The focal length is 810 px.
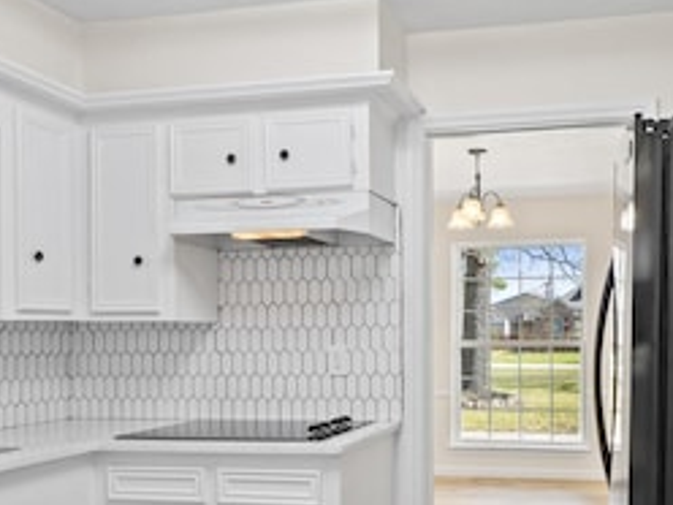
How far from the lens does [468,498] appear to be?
19.8ft

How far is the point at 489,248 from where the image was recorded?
7.01 meters

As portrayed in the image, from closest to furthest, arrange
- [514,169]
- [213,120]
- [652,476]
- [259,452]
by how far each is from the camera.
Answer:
[652,476]
[259,452]
[213,120]
[514,169]

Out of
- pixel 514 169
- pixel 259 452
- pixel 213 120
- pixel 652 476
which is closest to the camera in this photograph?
pixel 652 476

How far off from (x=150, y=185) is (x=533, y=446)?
4.49m

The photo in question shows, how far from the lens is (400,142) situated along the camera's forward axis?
11.3 ft

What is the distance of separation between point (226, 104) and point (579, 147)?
2.84 m

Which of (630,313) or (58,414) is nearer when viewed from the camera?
(630,313)

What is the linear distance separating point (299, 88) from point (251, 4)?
52cm

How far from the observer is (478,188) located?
19.1ft

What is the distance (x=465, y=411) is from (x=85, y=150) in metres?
4.49

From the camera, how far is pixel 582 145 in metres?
5.19

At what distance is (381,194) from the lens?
10.6 feet

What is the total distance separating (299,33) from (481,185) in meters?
3.26

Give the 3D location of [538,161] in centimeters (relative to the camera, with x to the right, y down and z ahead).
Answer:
(143, -64, 565)

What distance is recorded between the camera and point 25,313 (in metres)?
3.16

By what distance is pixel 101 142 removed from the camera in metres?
3.45

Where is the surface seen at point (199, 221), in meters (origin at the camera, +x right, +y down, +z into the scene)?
(-0.50, -0.11, 3.26)

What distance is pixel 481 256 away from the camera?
7041 millimetres

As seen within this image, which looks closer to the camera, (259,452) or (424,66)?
(259,452)

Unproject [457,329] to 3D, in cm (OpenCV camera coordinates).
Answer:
(107, 69, 705)

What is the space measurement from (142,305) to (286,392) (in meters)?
0.67

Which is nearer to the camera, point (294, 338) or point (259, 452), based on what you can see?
point (259, 452)
